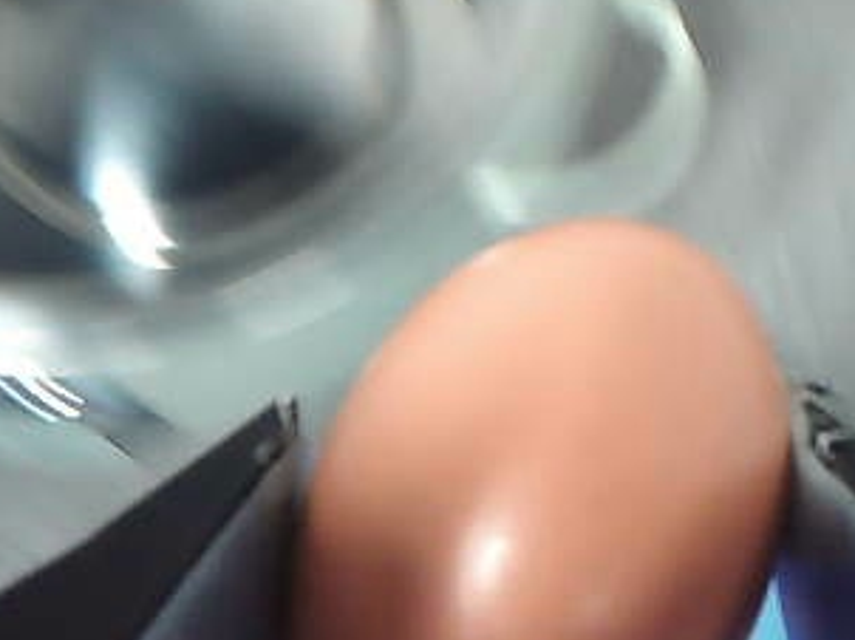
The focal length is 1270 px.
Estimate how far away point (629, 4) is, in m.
0.310
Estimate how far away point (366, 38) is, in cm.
40.2
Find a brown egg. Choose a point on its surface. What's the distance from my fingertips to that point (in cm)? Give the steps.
Where the fingertips would meet: pixel (539, 429), depth ≈ 13.4 cm
Brown egg: pixel (553, 482), depth ≈ 10.2 cm
Ahead = object depth - fingertip depth = 10.2 - 13.4 = -3.2 cm
Right of the fingertips ≈ 0.1 cm
Down from the fingertips ≈ -0.2 cm
Straight-line distance = √(ahead² + right² + down²) = √((-3.2)² + 0.1² + (-0.2)²) = 3.2 cm
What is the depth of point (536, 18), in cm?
29.5
